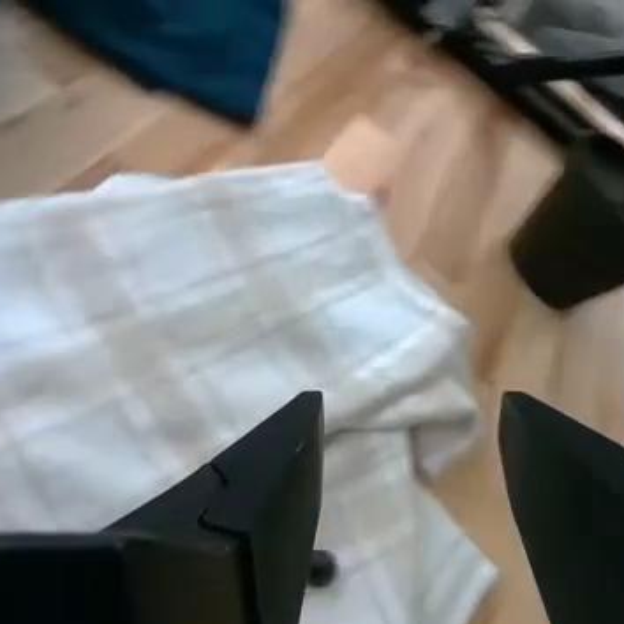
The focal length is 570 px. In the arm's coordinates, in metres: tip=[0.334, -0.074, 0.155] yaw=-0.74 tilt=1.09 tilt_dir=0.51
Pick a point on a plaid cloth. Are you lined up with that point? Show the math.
Plaid cloth: at (59, 341)
Going straight down, the gripper lands at: (197, 581)
Error right in the image ≈ -0.072 m
Error up in the image ≈ 0.078 m
Image right, in the arm's axes = (cos(yaw), sin(yaw)) = (cos(-0.74), sin(-0.74)) = (0.738, -0.674)
Image up, in the arm's axes = (-sin(yaw), cos(yaw)) = (0.674, 0.738)
Move = error right · image right + error up · image up = -0.072 · (0.738, -0.674) + 0.078 · (0.674, 0.738) = (-0.001, 0.106) m
New position = tip + move = (0.334, -0.074) + (-0.001, 0.106) = (0.333, 0.032) m
Length of the move = √((-0.001)² + 0.106²) = 0.106 m
Lined up (within 0.02 m)? 0.106 ≥ 0.02, so no
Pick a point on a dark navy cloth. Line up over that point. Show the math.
Dark navy cloth: at (193, 46)
Going straight down, the gripper lands at: (197, 581)
Error right in the image ≈ -0.065 m
Error up in the image ≈ 0.331 m
Image right, in the arm's axes = (cos(yaw), sin(yaw)) = (cos(-0.74), sin(-0.74)) = (0.738, -0.674)
Image up, in the arm's axes = (-sin(yaw), cos(yaw)) = (0.674, 0.738)
Move = error right · image right + error up · image up = -0.065 · (0.738, -0.674) + 0.331 · (0.674, 0.738) = (0.175, 0.288) m
New position = tip + move = (0.334, -0.074) + (0.175, 0.288) = (0.509, 0.214) m
Length of the move = √(0.175² + 0.288²) = 0.337 m
Lined up before the move (within 0.02 m)? 0.337 ≥ 0.02, so no
